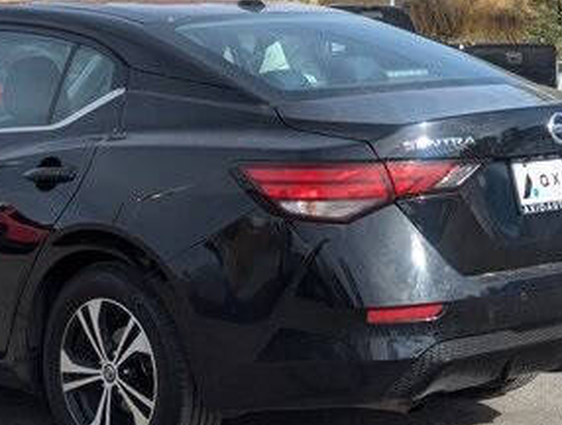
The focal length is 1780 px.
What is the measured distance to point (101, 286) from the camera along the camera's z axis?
5.98 meters

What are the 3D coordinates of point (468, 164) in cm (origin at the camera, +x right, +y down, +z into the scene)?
(59, -15, 572)

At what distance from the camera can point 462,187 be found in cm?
571

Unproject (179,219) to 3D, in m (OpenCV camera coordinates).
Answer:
(-0.33, 0.02, 5.74)

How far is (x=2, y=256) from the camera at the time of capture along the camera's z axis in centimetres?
630

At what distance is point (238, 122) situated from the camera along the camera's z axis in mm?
5827

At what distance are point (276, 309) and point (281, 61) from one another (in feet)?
3.44

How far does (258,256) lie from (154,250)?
0.38 m

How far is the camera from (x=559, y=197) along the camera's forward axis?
6011 mm

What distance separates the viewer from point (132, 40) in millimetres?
6260

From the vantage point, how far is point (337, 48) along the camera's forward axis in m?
6.51

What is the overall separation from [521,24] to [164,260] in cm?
5103

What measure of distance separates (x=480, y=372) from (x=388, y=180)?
27.6 inches

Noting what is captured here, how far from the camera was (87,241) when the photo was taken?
6024 millimetres

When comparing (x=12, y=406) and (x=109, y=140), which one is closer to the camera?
(x=109, y=140)

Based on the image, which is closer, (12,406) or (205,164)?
(205,164)

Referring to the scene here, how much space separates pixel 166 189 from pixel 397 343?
2.99 feet

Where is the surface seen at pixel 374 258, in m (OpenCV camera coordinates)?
(0.29, 0.14, 5.53)

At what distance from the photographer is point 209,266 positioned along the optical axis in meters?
5.66

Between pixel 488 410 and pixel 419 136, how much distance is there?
184 centimetres
